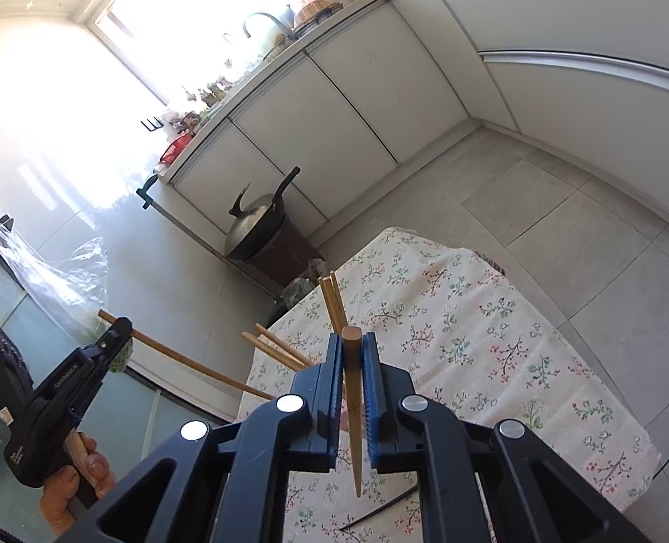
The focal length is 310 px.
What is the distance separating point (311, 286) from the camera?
3.358 ft

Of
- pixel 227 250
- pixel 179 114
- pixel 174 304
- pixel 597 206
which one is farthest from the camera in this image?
pixel 179 114

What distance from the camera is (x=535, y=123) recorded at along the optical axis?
0.716 metres

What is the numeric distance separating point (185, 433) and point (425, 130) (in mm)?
1387

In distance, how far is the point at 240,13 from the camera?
127.6cm

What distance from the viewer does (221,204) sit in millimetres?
1310

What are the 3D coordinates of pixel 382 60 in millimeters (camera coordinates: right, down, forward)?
(178, -840, 1017)

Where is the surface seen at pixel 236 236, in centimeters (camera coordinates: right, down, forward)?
(-36.0, -12.5, 109.8)

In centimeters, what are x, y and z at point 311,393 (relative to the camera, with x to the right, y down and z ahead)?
(-0.7, 3.7, 9.0)

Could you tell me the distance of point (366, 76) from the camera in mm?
1055

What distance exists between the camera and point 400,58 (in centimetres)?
101.3

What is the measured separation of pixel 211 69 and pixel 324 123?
95.9cm

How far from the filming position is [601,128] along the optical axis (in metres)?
0.439

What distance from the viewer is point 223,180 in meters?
1.249

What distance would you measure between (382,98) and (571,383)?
1201mm

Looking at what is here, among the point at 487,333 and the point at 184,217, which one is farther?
the point at 184,217

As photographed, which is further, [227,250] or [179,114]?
[179,114]

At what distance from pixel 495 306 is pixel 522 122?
0.773 m

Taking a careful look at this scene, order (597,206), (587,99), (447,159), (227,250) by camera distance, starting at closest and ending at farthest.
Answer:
(587,99)
(597,206)
(227,250)
(447,159)

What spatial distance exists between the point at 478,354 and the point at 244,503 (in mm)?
382

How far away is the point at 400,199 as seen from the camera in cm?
129.6

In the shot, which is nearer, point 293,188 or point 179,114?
point 293,188

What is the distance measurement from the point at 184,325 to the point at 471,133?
1.405 meters
